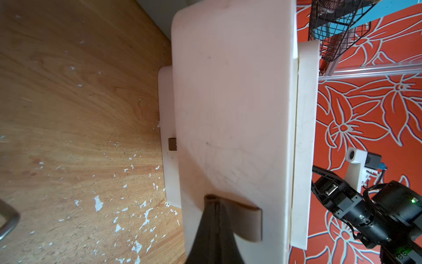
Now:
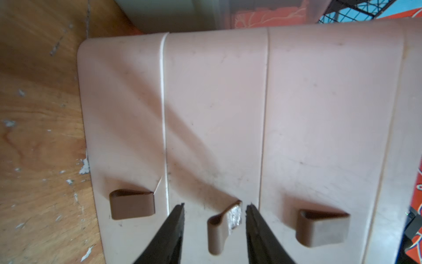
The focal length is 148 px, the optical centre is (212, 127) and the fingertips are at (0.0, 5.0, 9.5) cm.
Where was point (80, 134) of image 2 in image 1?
[157, 108]
